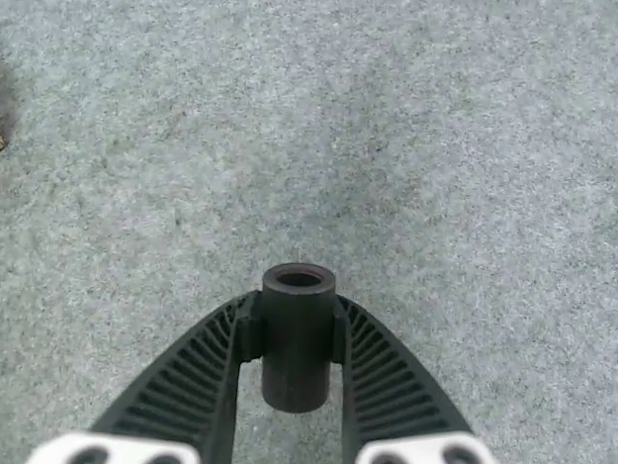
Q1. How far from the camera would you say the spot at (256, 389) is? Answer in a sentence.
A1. Measured from the camera, the spot at (256, 389) is 26.7 centimetres away.

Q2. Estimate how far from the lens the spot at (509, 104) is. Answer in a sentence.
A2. The camera's distance to the spot at (509, 104) comes out to 31.6 centimetres.

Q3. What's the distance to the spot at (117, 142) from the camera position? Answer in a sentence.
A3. The camera sees the spot at (117, 142) at a depth of 32.2 centimetres.

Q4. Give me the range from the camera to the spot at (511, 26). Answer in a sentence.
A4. Along the camera's viewing axis, the spot at (511, 26) is 33.6 centimetres out.

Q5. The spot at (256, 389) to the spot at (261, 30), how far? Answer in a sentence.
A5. Taking depth into account, the spot at (256, 389) and the spot at (261, 30) are 26.1 centimetres apart.

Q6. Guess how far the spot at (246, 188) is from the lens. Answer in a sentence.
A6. The spot at (246, 188) has a depth from the camera of 30.6 centimetres.

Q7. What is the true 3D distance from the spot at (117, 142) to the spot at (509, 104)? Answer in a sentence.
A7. The spot at (509, 104) lies at a distance from the spot at (117, 142) of about 28.1 centimetres.

